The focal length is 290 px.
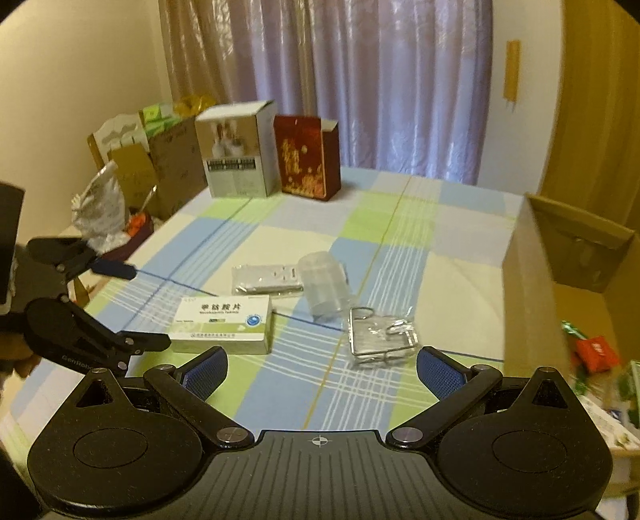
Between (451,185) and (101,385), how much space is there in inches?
26.93

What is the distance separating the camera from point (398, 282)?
391 mm

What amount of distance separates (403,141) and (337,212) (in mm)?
1067

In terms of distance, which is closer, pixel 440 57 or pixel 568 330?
pixel 568 330

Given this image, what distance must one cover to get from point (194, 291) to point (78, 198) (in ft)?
3.06

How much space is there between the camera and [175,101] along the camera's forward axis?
151.6 cm

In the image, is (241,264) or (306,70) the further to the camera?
(306,70)

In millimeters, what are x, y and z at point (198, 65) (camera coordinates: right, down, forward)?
(-715, -1259, 1353)

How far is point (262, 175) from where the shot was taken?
0.55 meters

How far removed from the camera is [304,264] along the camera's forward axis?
37.3 cm

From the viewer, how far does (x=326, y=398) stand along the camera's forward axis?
0.28 m

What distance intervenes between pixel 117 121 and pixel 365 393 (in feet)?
5.28

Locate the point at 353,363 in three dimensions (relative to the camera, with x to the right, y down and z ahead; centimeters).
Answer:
(3.7, 9.1, 30.7)

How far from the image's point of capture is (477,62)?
36.60 inches

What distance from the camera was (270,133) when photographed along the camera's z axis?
1.711 ft

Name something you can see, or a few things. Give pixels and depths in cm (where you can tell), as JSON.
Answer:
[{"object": "flat sealed packet", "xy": [268, 280], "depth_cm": 38.5}, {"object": "brown cardboard box", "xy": [532, 296], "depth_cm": 23.7}, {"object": "clear plastic jar", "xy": [322, 286]}]

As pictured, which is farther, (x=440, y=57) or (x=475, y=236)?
(x=440, y=57)

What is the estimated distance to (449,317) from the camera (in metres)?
0.34
